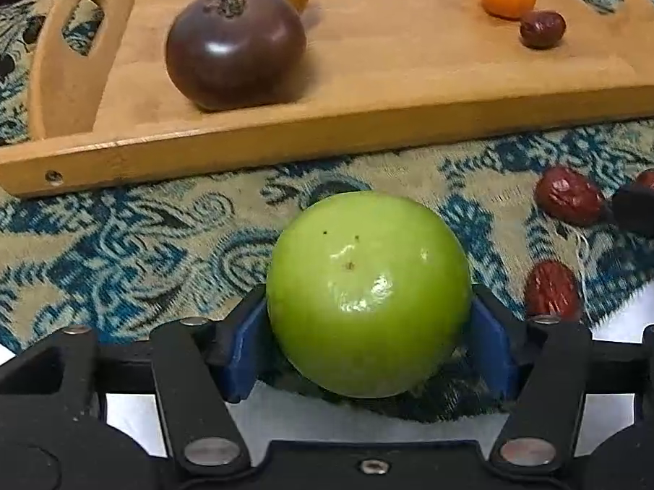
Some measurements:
direction to move the green apple to reach the dark purple tomato at column 235, row 48, left or right: left
The way the dark purple tomato at column 235, row 48 must go, vertically in the frame, to land at the green apple is down.
toward the patterned cloth at column 87, row 230, the camera-relative depth direction for the green apple: farther
